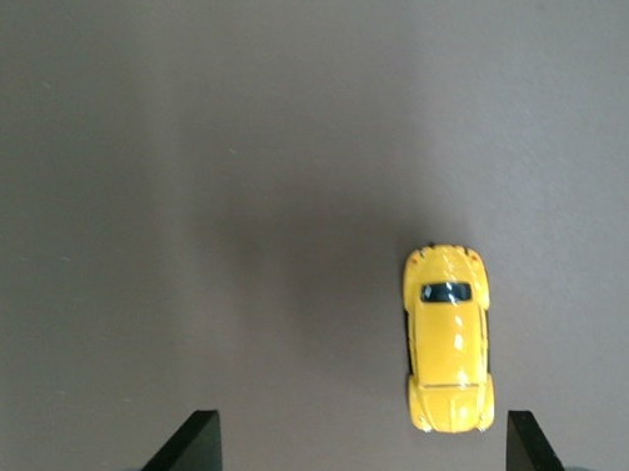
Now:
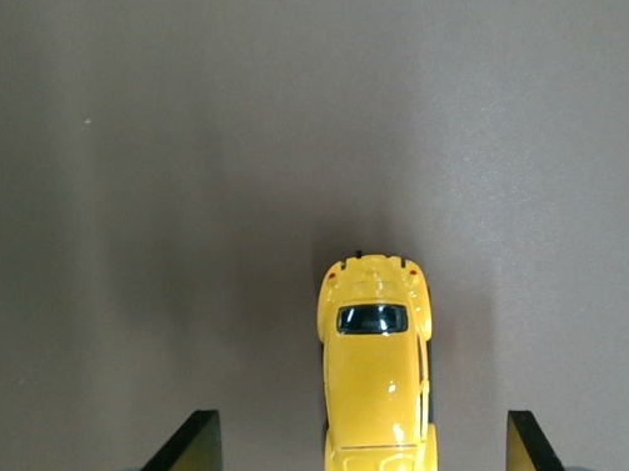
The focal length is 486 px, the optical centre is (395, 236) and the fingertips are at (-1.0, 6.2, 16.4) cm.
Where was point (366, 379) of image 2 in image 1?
[441, 337]
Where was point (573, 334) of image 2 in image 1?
[599, 305]
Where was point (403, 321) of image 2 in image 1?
[468, 295]
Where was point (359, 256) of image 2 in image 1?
[432, 246]
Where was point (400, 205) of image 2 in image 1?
[463, 207]
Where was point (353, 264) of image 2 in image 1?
[428, 252]
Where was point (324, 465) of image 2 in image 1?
[408, 401]
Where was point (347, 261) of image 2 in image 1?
[423, 250]
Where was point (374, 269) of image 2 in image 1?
[445, 256]
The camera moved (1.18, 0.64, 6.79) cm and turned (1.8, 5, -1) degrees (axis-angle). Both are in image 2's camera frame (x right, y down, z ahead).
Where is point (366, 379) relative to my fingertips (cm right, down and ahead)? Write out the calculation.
Same point in image 1: (441, 337)
Lens distortion: small
With the camera's turn undone = (441, 337) rotated by (-1.8, -5, 1) degrees = (397, 353)
Shift in x = 397 - 366 = 31 px
Pixels from centre = 397 - 395 = 2 px
Depth = (focal length * move right - pixels from centre * move ahead) / shift = (486 * 1.18 - 2 * 6.79) / 31 = (573.48 - 13.58) / 31 = 559.9 / 31 = 18.1 cm
Right of the camera = (x - centre x) * depth / focal length = (366 - 395) * 18.1 / 486 = -1.1 cm
Down from the camera = (y - centre y) * depth / focal length = (379 - 236) * 18.1 / 486 = 5.3 cm
Offset = (right, down, depth) - fingertips = (-1.1, 5.3, 18.1) - (-1.0, 6.2, 16.4) = (-0.1, -0.9, 1.7) cm
Would the fingertips close on that exact spot? no
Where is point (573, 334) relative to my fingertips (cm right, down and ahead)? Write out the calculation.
Same point in image 1: (599, 305)
Lens distortion: small
With the camera's turn undone = (599, 305) rotated by (-1.8, -5, 1) degrees = (550, 321)
Shift in x = 550 - 573 = -23 px
Pixels from centre = 550 - 395 = 155 px
Depth = (focal length * move right - pixels from centre * move ahead) / shift = (486 * 1.18 - 155 * 6.79) / (-23) = (573.48 - 1052.45) / (-23) = -478.97 / (-23) = 20.8 cm
Right of the camera = (x - centre x) * depth / focal length = (573 - 395) * 20.8 / 486 = 7.6 cm
Down from the camera = (y - centre y) * depth / focal length = (334 - 236) * 20.8 / 486 = 4.2 cm
Offset = (right, down, depth) - fingertips = (7.6, 4.2, 20.8) - (-1.0, 6.2, 16.4) = (8.6, -2.0, 4.4) cm
Would the fingertips close on that exact spot? no
